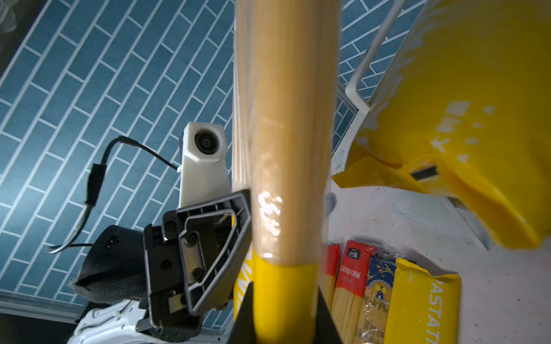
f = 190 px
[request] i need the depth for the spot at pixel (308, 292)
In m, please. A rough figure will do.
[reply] Estimated at 0.06 metres.
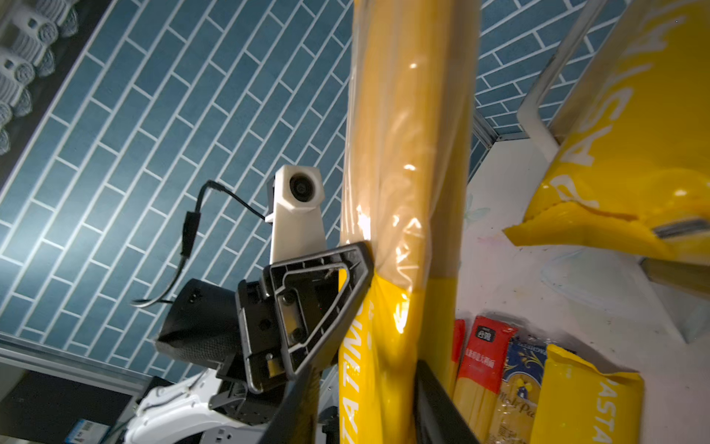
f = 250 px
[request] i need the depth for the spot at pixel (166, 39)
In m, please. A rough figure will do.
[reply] Estimated at 0.48 metres.
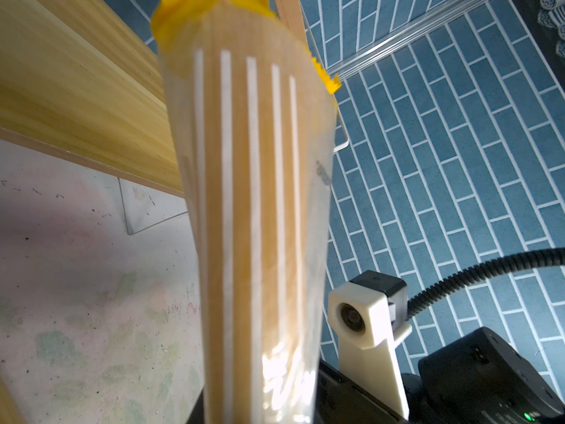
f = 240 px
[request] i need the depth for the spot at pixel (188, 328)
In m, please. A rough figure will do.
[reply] Estimated at 0.43 metres.
